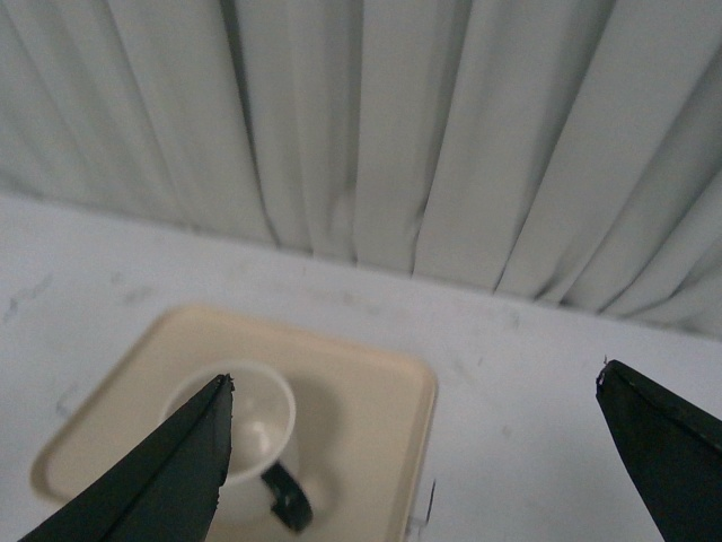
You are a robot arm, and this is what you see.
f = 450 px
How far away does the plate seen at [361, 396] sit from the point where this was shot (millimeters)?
The depth is 441 mm.
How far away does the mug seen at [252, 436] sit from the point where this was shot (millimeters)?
The depth is 398 mm.
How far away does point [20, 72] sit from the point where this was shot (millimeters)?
The depth is 486 mm.
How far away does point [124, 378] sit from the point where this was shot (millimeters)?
The depth is 441 mm.
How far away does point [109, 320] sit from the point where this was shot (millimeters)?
The depth is 508 mm.
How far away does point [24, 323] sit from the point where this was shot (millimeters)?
The depth is 497 mm.
